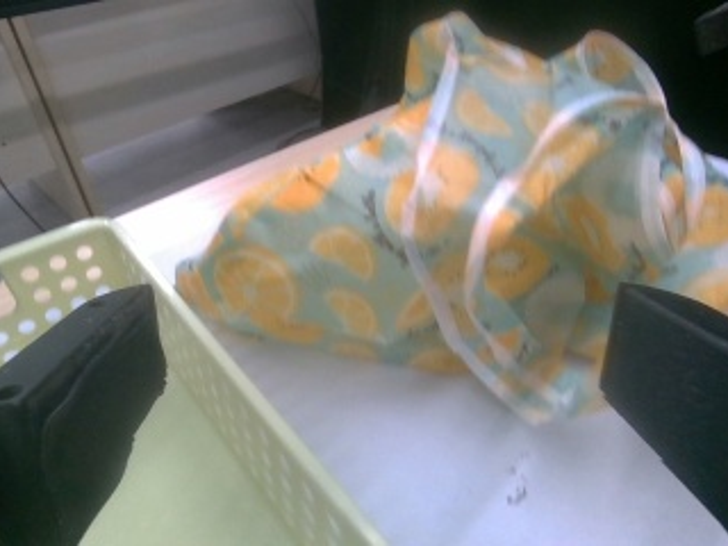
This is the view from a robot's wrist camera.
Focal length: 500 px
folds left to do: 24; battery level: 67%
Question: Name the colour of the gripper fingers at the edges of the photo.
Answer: Black or very dark grey

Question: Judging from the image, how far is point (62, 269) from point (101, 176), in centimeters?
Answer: 165.5 cm

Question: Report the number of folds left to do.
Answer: 24 folds

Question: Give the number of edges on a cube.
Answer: 12 edges

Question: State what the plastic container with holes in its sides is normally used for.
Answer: It is normally used for holding and organising items.

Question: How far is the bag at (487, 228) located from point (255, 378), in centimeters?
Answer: 16.5 cm

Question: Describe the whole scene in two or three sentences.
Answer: A crumpled piece of patterned fabric with orange-slice prints and pale trim lies on a light surface, between two dark gripper fingers. Part of a light green plastic basket with round holes is at the lower left. The background is dim, with pale horizontal panels at the upper left and a dark area behind the fabric.

